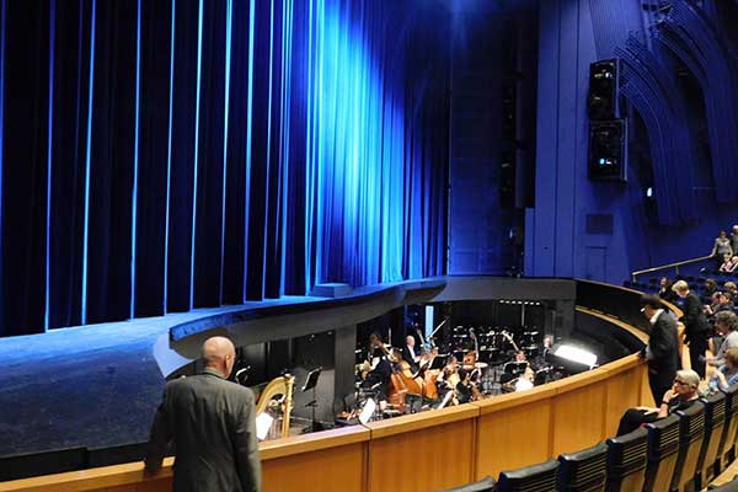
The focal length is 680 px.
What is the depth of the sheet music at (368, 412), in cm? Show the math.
Edges: (373, 399), (361, 424)
True size: about 28.3 cm
Apparent size = sqrt((373 - 361)^2 + (424 - 399)^2) = 28 px
Depth = focal length * true size / apparent size = 680 * 28.3 / 28 = 687.3 cm
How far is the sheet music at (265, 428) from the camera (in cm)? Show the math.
Edges: (268, 413), (259, 440)
True size: about 20.5 cm
Apparent size = sqrt((268 - 259)^2 + (440 - 413)^2) = 28 px
Depth = focal length * true size / apparent size = 680 * 20.5 / 28 = 497.9 cm
